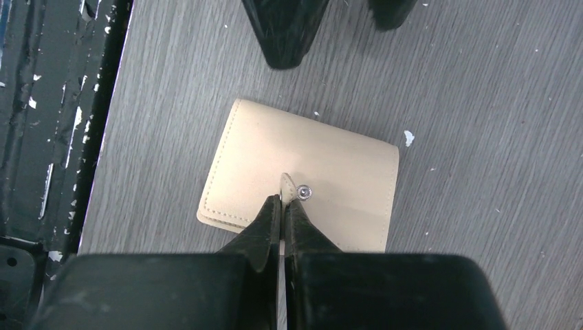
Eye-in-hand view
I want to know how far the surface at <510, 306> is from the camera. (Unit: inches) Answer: 8
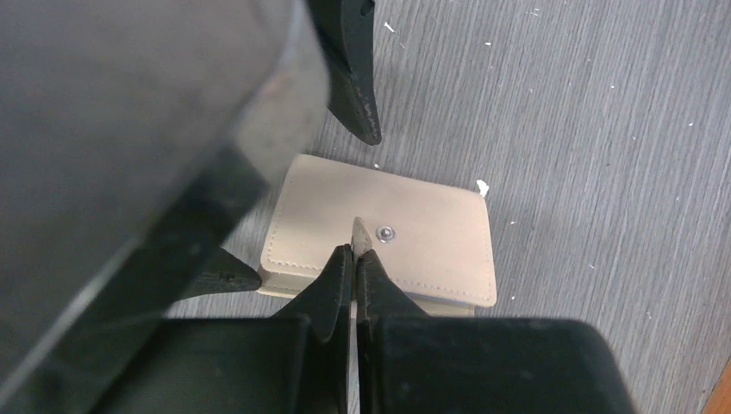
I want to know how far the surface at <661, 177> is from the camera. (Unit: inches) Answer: 9
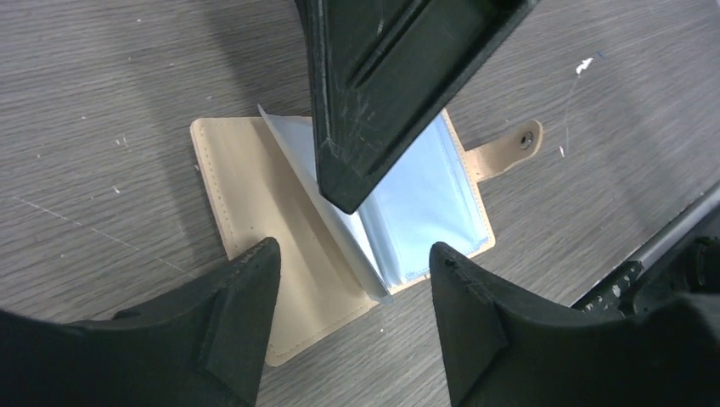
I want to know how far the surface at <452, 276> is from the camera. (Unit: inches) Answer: 4
